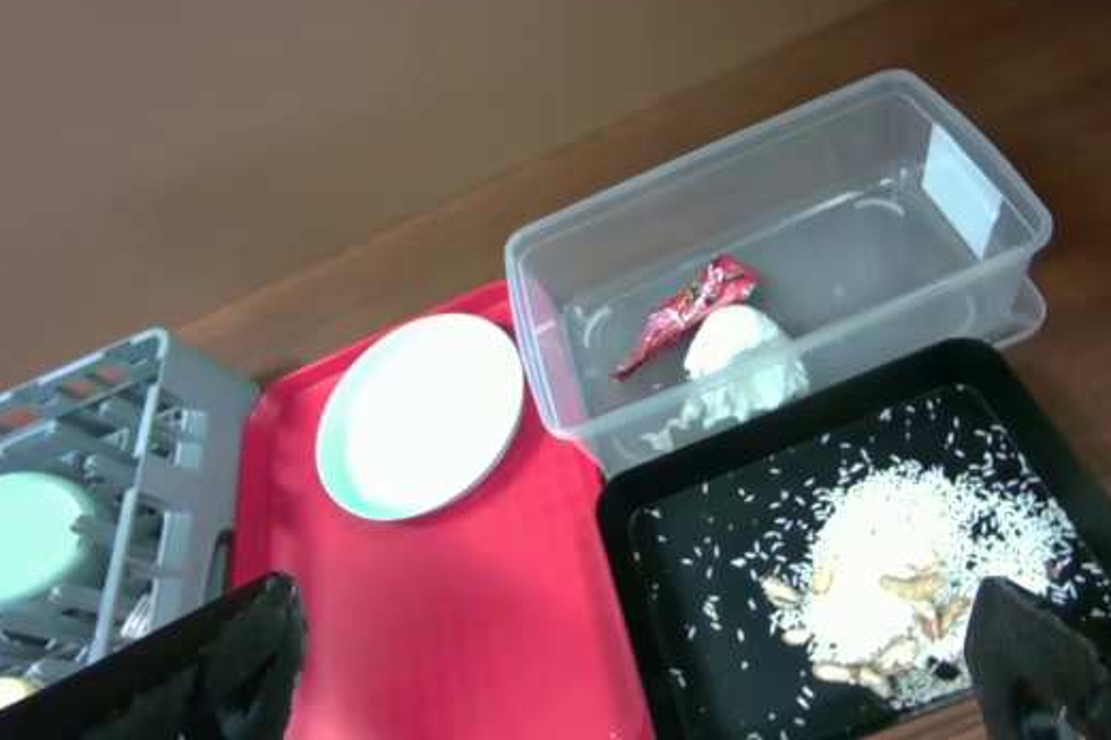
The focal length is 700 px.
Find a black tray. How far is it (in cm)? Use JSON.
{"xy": [685, 591], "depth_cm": 43.2}
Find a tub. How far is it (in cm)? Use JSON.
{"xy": [962, 186], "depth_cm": 45.9}
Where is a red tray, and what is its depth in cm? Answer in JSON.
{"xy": [431, 610], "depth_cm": 47.6}
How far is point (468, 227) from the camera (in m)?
0.688
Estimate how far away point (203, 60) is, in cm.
56.2
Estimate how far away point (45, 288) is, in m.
0.674
